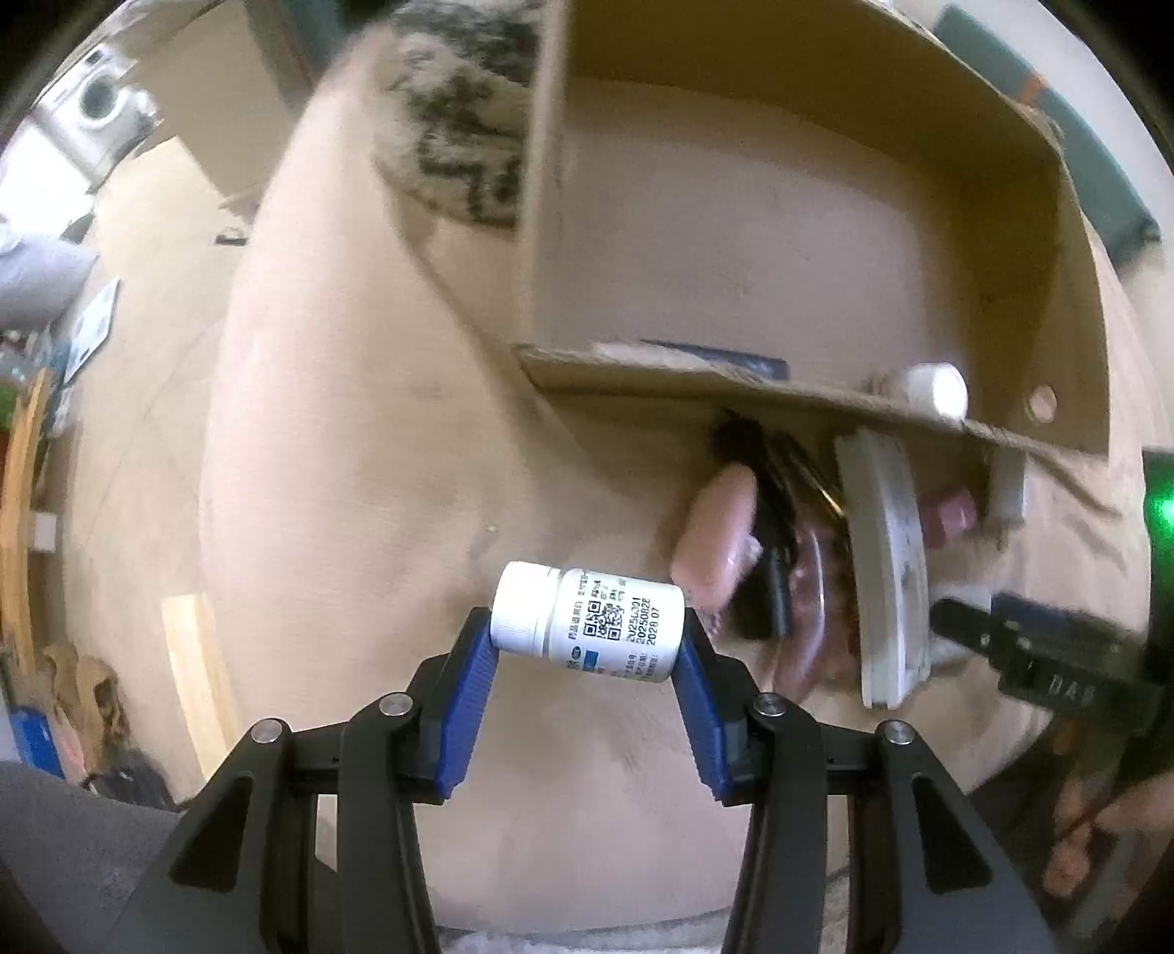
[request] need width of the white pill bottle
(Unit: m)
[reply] 0.025 m
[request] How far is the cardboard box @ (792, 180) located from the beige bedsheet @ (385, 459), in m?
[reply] 0.249 m
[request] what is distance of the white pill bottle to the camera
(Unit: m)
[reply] 0.104 m
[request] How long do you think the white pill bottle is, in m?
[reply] 0.046 m
